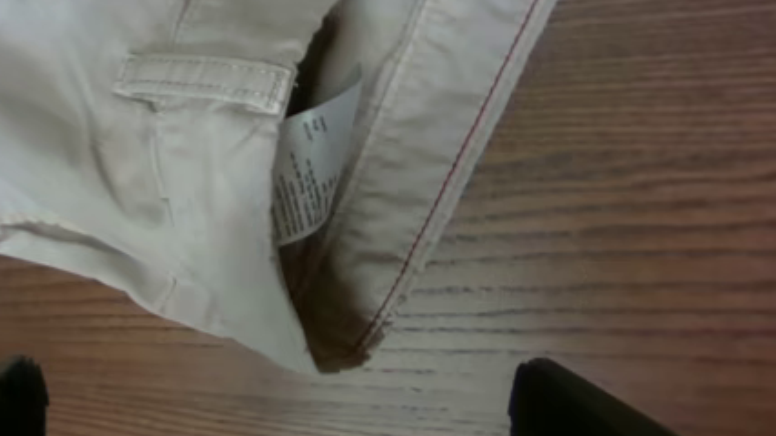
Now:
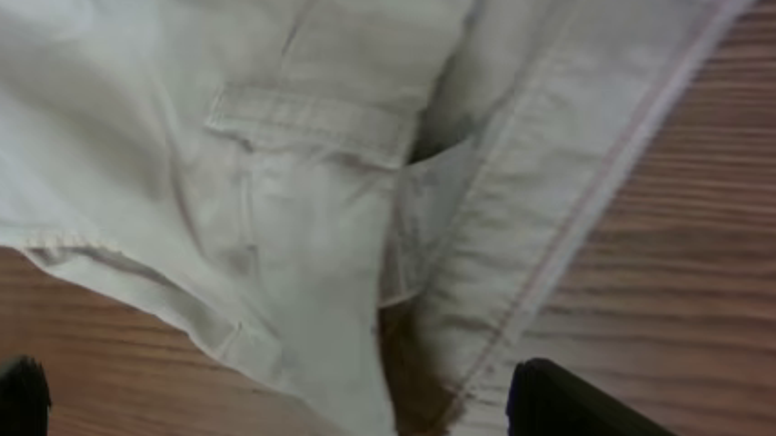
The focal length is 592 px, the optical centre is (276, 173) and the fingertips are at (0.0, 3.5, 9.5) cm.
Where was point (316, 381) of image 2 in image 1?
[239, 318]
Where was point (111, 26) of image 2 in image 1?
[26, 9]
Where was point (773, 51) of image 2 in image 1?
out of view
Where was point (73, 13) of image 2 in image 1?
out of view
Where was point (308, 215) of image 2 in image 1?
[207, 162]
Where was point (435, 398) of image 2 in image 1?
[357, 328]
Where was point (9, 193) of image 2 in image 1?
out of view
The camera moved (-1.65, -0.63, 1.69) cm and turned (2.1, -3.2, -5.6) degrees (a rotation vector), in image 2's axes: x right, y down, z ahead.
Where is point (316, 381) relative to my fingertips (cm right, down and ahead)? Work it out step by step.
Match in image 1: (239, 318)
Lens distortion: small
Corrected for the turn = (239, 318) rotated by (-2.1, 3.2, 5.6) degrees = (257, 338)
Shift in x = 257 - 316 = -59 px
Pixels from centre = 257 - 276 = -19 px
Depth = (focal length * move right - pixels from centre * move ahead) / shift = (592 * (-1.65) - (-19) * 1.69) / (-59) = (-976.8 - (-32.11)) / (-59) = -944.69 / (-59) = 16.0 cm
Right of the camera = (x - centre x) * depth / focal length = (316 - 276) * 16.0 / 592 = 1.1 cm
Down from the camera = (y - centre y) * depth / focal length = (381 - 173) * 16.0 / 592 = 5.6 cm
Offset = (right, down, depth) - fingertips = (1.1, 5.6, 16.0) - (0.0, 3.5, 9.5) = (1.1, 2.1, 6.5) cm
Is that point where the fingertips would close? no
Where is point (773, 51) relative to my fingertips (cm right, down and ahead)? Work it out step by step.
Match in image 1: out of view, so can't triangulate
Depth ~ 16.2 cm
Right of the camera ~ 13.8 cm
Down from the camera ~ -3.4 cm
Offset = (right, down, depth) - fingertips = (13.8, -3.4, 16.2) - (0.0, 3.5, 9.5) = (13.8, -6.9, 6.7) cm
Is that point where the fingertips would close? no
